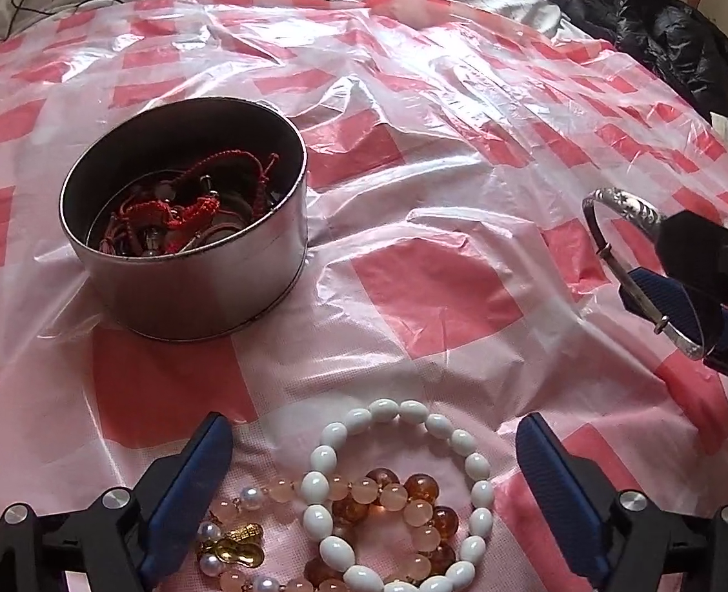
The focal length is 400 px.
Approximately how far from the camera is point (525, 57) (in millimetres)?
528

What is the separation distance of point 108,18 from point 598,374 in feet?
1.952

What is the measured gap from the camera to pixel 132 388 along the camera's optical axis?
11.5 centimetres

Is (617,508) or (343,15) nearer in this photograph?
(617,508)

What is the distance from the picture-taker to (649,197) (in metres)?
0.278

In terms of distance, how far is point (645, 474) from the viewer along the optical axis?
0.113 metres

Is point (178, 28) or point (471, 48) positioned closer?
point (178, 28)

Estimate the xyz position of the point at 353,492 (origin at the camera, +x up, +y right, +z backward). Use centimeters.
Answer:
(-5.5, -0.3, -10.2)

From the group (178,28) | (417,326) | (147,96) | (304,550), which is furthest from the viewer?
(178,28)

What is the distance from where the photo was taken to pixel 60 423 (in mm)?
96

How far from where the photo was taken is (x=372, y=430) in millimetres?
122

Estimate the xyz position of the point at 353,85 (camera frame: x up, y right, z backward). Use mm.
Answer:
(148, -8, -252)

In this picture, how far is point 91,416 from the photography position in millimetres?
102

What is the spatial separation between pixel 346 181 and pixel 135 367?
13.4cm

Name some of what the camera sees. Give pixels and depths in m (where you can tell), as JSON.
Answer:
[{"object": "pale pink bead bracelet", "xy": [304, 591]}, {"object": "round metal tin", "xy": [194, 226], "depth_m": 0.119}, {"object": "gold charm", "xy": [236, 546], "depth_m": 0.088}, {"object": "white bead bracelet", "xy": [407, 504]}, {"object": "silver bangle", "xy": [620, 207]}, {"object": "pink checked plastic sheet", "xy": [439, 136], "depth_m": 0.221}]

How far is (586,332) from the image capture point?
0.525 ft

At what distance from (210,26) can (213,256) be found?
0.399m

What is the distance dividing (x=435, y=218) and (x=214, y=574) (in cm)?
17.0
